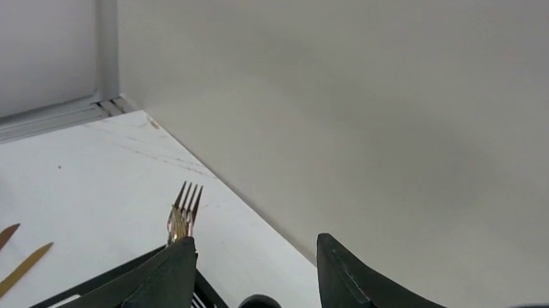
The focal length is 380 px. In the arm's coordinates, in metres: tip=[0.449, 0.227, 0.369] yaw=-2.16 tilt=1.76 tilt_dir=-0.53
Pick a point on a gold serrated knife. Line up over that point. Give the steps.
Gold serrated knife: at (4, 286)
Spot straight below the gripper: below the picture
Error right in the picture ≈ -0.232 m
Error up in the picture ≈ 0.180 m
Picture right, in the arm's axes = (cos(yaw), sin(yaw)) = (cos(-2.16), sin(-2.16)) = (-0.556, -0.831)
Picture up, in the arm's axes = (-sin(yaw), cos(yaw)) = (0.831, -0.556)
Move = error right × picture right + error up × picture up = -0.232 × (-0.556, -0.831) + 0.180 × (0.831, -0.556) = (0.279, 0.093) m
Goal = tip + move = (0.449, 0.227) + (0.279, 0.093) = (0.728, 0.320) m
Length of the move = √(0.279² + 0.093²) = 0.294 m
Lined up before moving (within 0.02 m)? 0.294 ≥ 0.02, so no
